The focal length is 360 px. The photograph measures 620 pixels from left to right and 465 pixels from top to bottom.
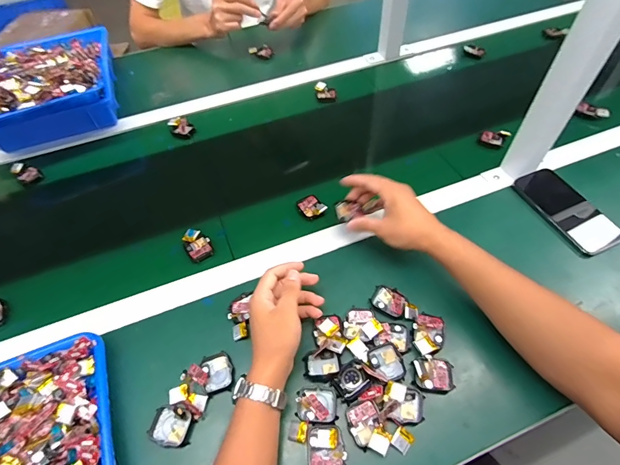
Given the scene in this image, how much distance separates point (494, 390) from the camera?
418 mm

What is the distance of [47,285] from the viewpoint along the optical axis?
519 millimetres

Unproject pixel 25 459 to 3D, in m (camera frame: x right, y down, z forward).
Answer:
(-0.288, 0.229, 0.363)

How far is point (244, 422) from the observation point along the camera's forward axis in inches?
14.06

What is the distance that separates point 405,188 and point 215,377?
337mm

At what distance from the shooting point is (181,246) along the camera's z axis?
0.545 meters

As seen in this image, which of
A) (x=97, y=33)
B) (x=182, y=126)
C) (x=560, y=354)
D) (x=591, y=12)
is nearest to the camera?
(x=560, y=354)

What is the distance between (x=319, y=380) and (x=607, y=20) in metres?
0.532

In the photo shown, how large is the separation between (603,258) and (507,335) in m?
0.214

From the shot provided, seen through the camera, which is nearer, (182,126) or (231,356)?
(231,356)

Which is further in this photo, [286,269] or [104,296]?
[104,296]

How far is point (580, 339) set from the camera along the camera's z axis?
0.360 metres

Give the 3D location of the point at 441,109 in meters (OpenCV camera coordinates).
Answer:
(0.372, -0.348, 1.016)

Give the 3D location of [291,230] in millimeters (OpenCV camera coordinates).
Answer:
(-29, -3, 566)

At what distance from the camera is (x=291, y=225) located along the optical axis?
0.571 metres

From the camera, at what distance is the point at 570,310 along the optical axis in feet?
1.241

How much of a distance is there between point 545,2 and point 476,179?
73.6 centimetres

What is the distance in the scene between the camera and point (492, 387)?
1.377ft

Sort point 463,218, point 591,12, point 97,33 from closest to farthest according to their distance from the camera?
point 591,12, point 463,218, point 97,33

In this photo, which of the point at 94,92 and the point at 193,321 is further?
the point at 94,92

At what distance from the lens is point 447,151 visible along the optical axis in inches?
25.72

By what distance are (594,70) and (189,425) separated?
25.58 inches

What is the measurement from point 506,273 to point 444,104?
730 millimetres
